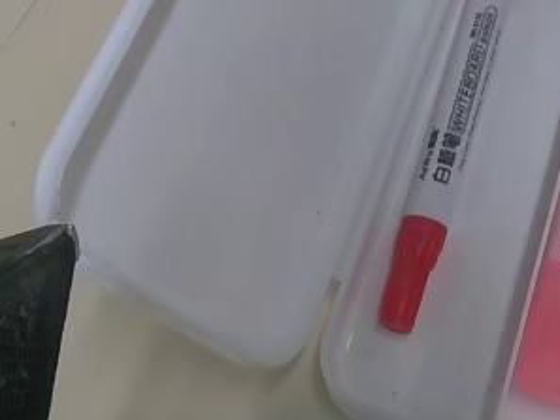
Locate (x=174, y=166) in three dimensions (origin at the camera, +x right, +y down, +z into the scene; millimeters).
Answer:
(-24, -10, 172)

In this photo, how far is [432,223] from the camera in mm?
213

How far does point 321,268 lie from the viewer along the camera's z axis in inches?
8.31

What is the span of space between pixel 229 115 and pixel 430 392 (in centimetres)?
9.2

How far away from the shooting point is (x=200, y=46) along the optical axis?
0.18 metres

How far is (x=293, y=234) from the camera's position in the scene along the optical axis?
20.3cm

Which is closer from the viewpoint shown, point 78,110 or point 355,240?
point 78,110

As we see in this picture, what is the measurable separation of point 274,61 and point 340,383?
89mm

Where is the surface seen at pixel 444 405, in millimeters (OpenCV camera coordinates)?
(44, 52, 200)

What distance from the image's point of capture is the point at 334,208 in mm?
216

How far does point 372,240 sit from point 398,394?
44 millimetres

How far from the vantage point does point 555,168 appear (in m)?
0.22

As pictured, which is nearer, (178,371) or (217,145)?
(217,145)

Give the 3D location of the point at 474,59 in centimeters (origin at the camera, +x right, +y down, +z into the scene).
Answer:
(6.0, -4.7, 22.9)

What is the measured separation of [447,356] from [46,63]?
7.32 inches

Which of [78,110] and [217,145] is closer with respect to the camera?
[78,110]

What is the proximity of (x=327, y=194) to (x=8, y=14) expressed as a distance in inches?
6.68

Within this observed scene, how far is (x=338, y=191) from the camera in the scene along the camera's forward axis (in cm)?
21.7

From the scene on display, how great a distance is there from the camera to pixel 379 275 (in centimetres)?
21.5

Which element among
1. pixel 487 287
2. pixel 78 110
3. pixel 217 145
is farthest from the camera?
pixel 487 287

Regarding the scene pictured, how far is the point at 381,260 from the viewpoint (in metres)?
0.22

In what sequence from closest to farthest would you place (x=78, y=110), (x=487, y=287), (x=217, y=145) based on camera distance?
(x=78, y=110)
(x=217, y=145)
(x=487, y=287)

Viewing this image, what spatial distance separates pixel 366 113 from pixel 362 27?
2.6 cm
